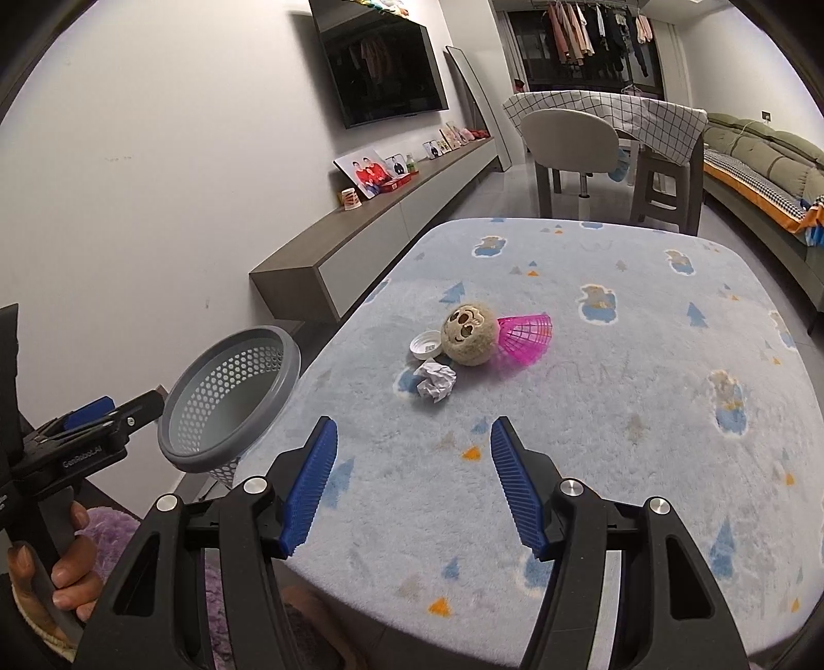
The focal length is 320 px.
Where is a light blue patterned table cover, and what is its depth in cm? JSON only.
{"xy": [670, 385], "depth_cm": 24.4}
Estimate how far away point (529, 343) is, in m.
0.32
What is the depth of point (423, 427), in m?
0.29
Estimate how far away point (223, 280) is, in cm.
86.3
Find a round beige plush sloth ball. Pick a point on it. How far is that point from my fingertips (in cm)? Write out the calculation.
Where the fingertips would meet: pixel (416, 439), depth ≈ 12.9 cm
Round beige plush sloth ball: pixel (470, 329), depth ≈ 31.3 cm
Forward = object depth - fingertip depth = 31.3 - 12.9 = 18.4 cm
Right of the fingertips ≈ 5.6 cm
Down from the fingertips ≈ -5.9 cm
Total distance = √(forward² + right² + down²) = √(18.4² + 5.6² + (-5.9)²) = 20.1 cm
